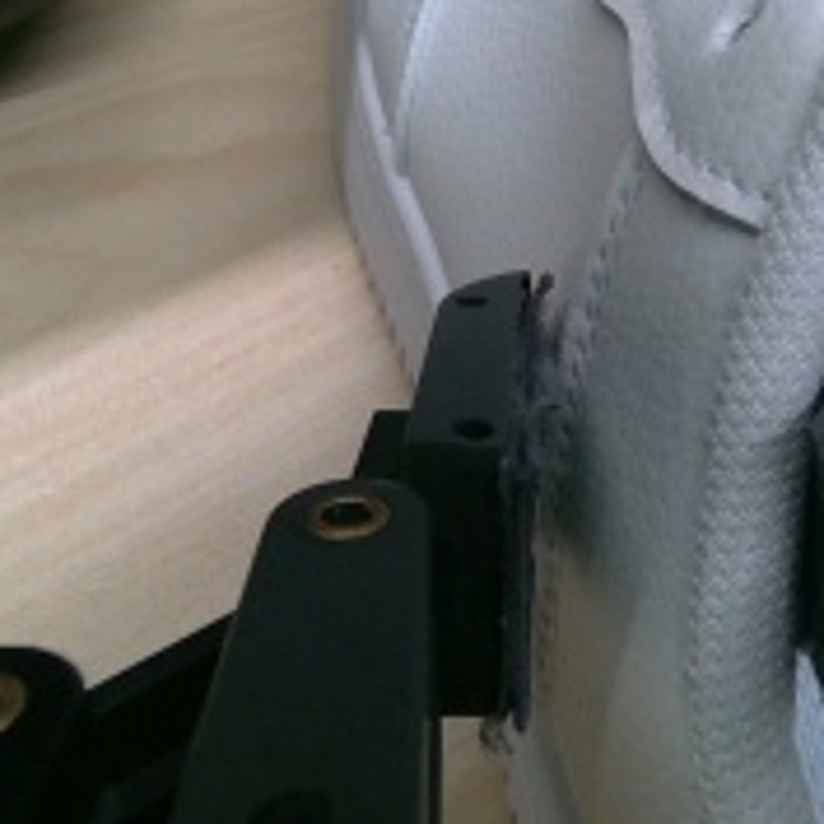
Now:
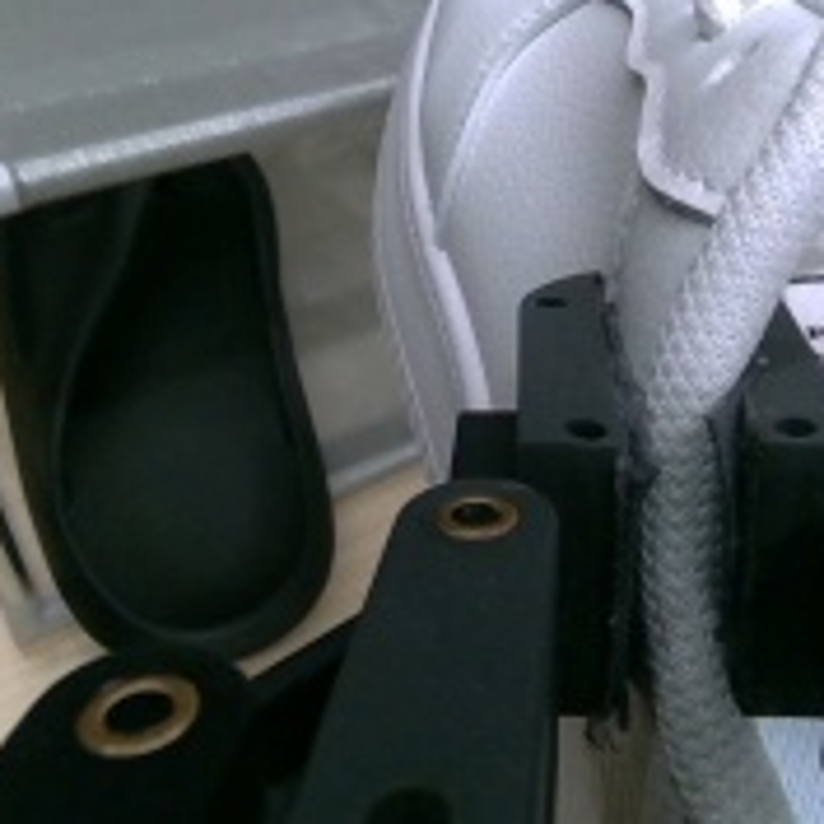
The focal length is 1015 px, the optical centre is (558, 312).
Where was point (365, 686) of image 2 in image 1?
on the gripper
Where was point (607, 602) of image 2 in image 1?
on the gripper
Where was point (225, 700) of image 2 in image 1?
on the gripper
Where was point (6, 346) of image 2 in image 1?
out of view
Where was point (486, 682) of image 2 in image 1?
on the gripper
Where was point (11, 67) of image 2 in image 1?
out of view
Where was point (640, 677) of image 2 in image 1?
on the gripper
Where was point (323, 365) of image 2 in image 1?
out of view
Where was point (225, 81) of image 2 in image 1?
out of view
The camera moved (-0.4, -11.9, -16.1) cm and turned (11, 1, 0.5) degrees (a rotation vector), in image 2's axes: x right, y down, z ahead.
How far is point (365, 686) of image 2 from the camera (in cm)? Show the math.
In image 1: it moves with the camera, so can't triangulate
Estimated depth ≈ 5.7 cm
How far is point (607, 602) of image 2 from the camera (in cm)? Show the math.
In image 1: it moves with the camera, so can't triangulate
Estimated depth ≈ 8.3 cm
